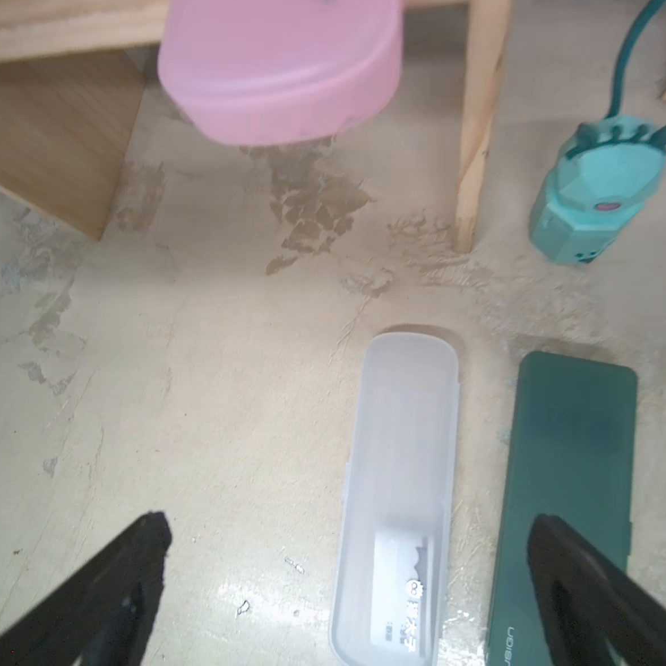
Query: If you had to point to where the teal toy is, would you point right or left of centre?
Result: right
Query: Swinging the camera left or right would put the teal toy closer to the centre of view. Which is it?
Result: right
